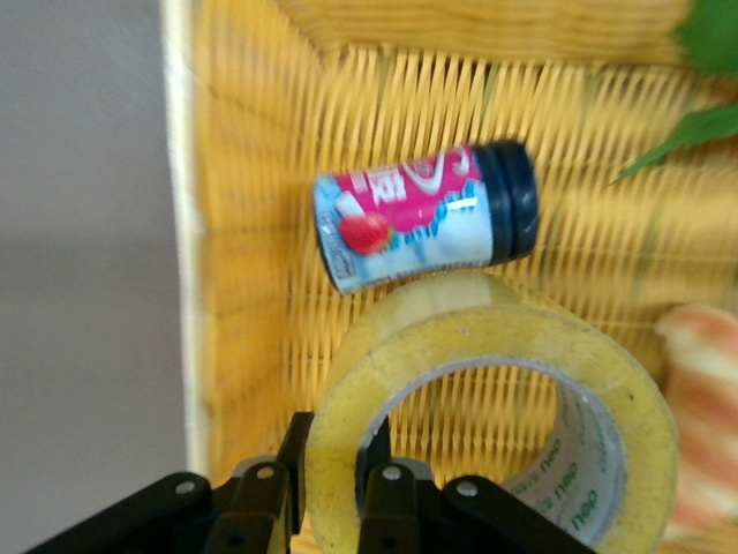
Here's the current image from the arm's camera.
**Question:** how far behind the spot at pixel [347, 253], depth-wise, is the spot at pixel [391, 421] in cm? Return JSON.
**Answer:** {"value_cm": 6.8}

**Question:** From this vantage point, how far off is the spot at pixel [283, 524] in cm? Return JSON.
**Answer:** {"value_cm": 10.7}

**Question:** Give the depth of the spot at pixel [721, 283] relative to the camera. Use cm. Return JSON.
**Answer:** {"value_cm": 20.5}

